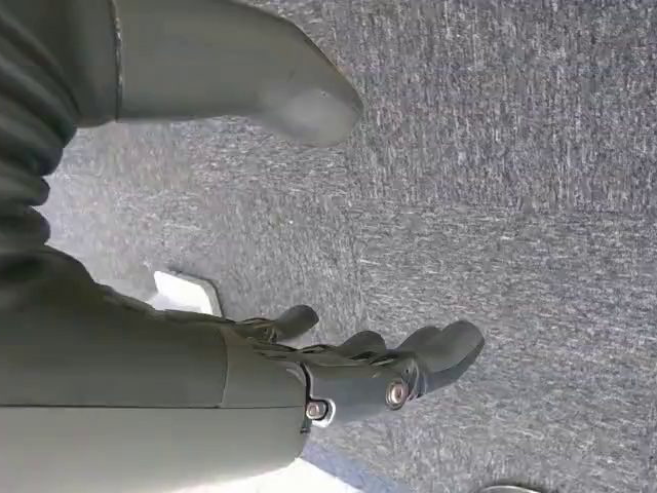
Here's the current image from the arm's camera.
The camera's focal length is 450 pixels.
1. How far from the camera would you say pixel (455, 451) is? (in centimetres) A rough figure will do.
Depth: 93 cm.
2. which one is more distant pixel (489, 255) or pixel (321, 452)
That would be pixel (321, 452).
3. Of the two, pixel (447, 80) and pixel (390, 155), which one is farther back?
It's pixel (390, 155).
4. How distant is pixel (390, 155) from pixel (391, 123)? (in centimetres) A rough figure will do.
They're about 5 cm apart.
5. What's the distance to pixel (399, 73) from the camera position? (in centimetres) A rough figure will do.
Looks like 68 cm.
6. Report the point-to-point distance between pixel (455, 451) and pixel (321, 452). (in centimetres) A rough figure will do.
I get 50 cm.
